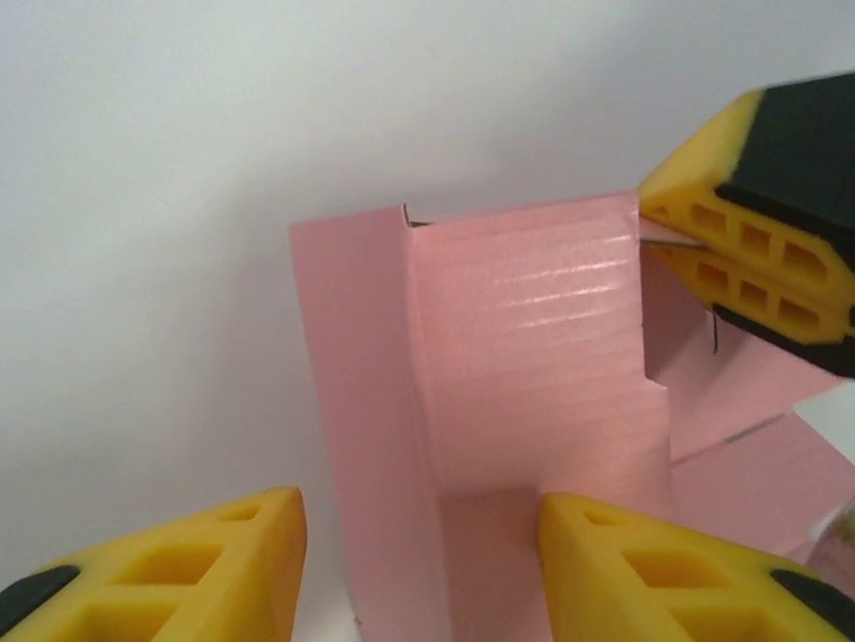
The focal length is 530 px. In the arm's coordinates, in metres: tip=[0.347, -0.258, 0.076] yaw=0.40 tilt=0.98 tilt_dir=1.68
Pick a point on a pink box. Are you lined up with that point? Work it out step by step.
Pink box: pixel (478, 347)
Where the gripper would land if lowered straight down: (425, 517)
Gap right in the picture ≈ 0.003 m
Gap up in the picture ≈ 0.027 m
Picture right, in the arm's axes = (cos(yaw), sin(yaw)) = (cos(0.40), sin(0.40)) = (0.921, 0.389)
Picture up, in the arm's axes = (-sin(yaw), cos(yaw)) = (-0.389, 0.921)
Move = gap right × picture right + gap up × picture up = 0.003 × (0.921, 0.389) + 0.027 × (-0.389, 0.921) = (-0.008, 0.026) m
Goal = tip + move = (0.347, -0.258) + (-0.008, 0.026) = (0.339, -0.232) m
Length of the move = √((-0.008)² + 0.026²) = 0.027 m
Lined up (within 0.02 m)? 0.027 ≥ 0.02, so no
